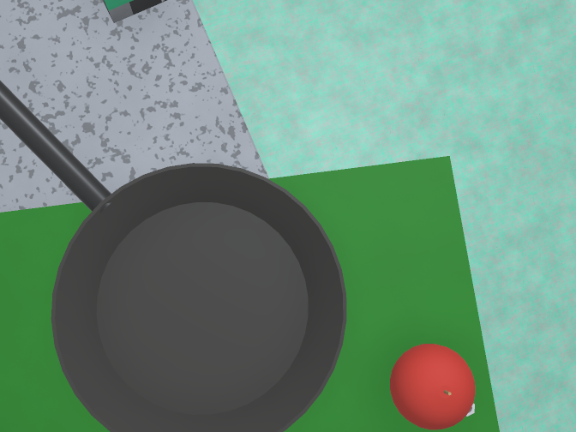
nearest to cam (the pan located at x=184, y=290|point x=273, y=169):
the pan located at x=184, y=290
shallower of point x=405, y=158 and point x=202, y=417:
point x=202, y=417
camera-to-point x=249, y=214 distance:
0.554m
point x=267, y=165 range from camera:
1.449m
